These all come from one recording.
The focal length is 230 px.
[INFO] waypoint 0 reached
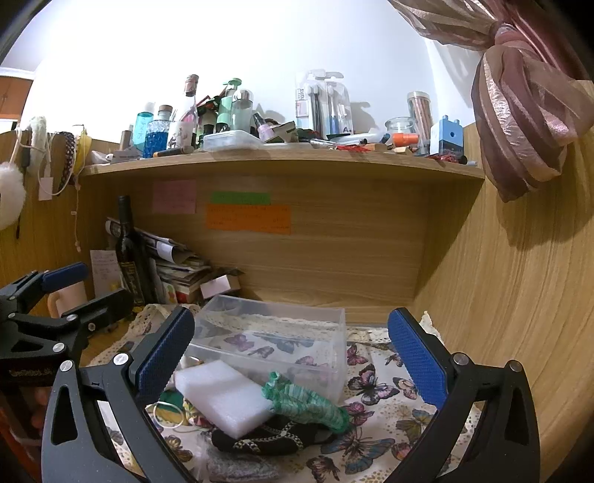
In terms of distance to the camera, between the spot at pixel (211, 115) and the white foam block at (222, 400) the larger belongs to the spot at pixel (211, 115).
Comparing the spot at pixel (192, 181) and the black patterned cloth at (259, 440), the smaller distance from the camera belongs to the black patterned cloth at (259, 440).
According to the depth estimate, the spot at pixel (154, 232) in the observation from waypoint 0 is 57 cm from the camera.
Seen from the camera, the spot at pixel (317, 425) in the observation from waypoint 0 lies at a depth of 21 cm.
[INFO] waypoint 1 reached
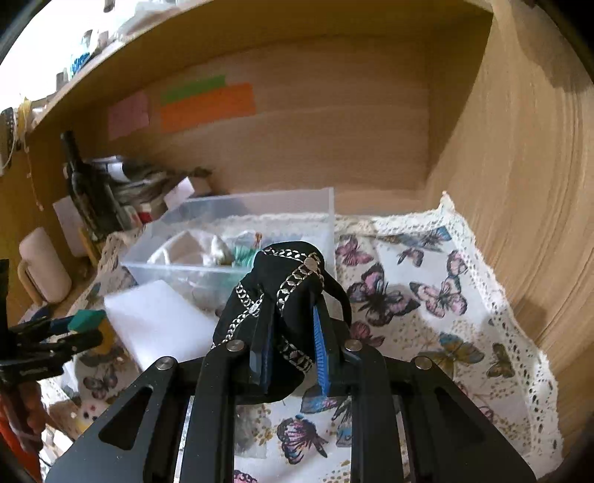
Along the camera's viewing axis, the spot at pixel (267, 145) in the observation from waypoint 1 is 40 cm out.
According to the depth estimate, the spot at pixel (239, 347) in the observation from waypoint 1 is 7 cm from the camera.
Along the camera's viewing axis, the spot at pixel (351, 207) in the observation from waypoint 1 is 45 cm out.
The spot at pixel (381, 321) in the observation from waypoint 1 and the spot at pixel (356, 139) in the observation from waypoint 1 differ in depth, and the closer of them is the spot at pixel (381, 321) in the observation from waypoint 1.
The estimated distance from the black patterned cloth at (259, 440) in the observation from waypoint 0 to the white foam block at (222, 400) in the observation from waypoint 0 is 6 cm.
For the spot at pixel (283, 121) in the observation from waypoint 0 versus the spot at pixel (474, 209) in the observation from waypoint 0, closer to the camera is the spot at pixel (474, 209) in the observation from waypoint 0.
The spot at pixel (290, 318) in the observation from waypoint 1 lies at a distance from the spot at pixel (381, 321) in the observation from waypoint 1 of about 16 cm.
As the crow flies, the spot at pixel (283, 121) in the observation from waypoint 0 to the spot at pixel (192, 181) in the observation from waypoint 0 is 27 cm.
